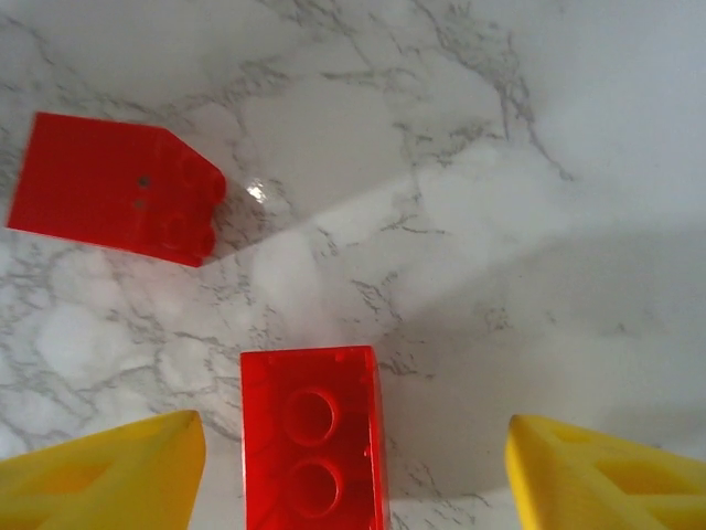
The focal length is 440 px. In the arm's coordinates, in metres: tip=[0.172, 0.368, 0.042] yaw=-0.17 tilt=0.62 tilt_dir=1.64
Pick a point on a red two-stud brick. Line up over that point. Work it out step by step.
Red two-stud brick: at (314, 436)
Where the gripper would land: (360, 430)
Error right in the picture ≈ -0.011 m
Error up in the picture ≈ -0.002 m
Picture right, in the arm's axes = (cos(yaw), sin(yaw)) = (cos(-0.17), sin(-0.17)) = (0.986, -0.169)
Picture up, in the arm's axes = (-sin(yaw), cos(yaw)) = (0.169, 0.986)
Move = error right · picture right + error up · picture up = -0.011 · (0.986, -0.169) + (-0.002) · (0.169, 0.986) = (-0.011, 0.000) m
New position = tip + move = (0.172, 0.368) + (-0.011, 0.000) = (0.161, 0.368) m
Distance to move = √((-0.011)² + 0.000²) = 0.011 m
Lined up before the move (within 0.02 m)? 0.011 < 0.02, so yes
